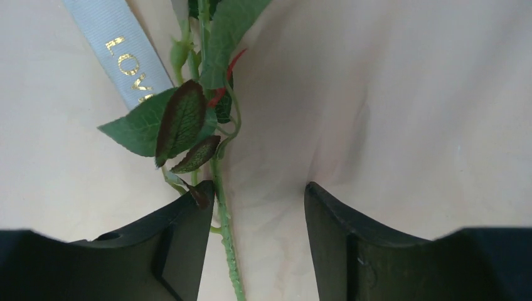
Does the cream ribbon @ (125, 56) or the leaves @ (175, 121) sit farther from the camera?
cream ribbon
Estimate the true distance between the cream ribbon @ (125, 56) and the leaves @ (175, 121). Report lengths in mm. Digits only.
57
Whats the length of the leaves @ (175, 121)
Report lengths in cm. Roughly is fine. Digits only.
3
